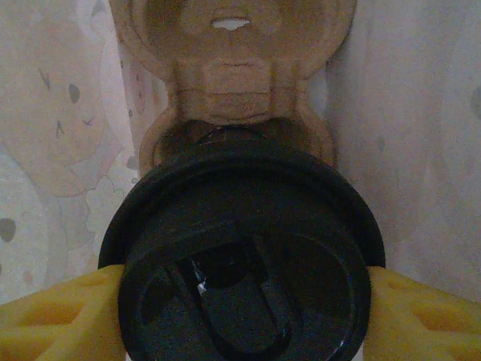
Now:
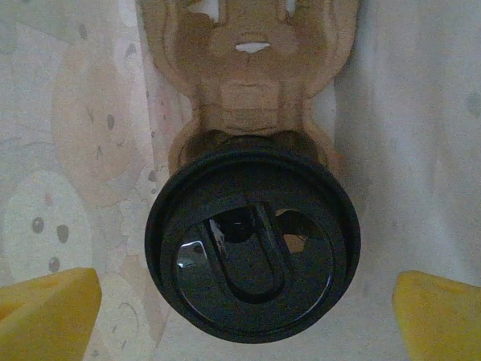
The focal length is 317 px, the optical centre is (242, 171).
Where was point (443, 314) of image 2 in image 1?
on the gripper
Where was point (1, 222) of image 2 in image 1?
out of view
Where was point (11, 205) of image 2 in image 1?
out of view
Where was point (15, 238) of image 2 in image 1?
out of view
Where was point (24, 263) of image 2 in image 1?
out of view
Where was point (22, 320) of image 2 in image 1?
on the gripper
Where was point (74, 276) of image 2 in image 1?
on the gripper
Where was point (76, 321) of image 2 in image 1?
on the gripper
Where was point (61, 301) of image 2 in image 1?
on the gripper
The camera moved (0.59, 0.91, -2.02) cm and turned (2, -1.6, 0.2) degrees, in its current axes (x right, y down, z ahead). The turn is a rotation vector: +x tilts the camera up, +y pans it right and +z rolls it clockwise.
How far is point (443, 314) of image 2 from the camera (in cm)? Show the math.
Same point in image 1: it moves with the camera, so can't triangulate
Depth by eye ≈ 7.2 cm
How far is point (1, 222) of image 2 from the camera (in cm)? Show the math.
Same point in image 1: out of view, so can't triangulate
Depth by eye ≈ 9.7 cm
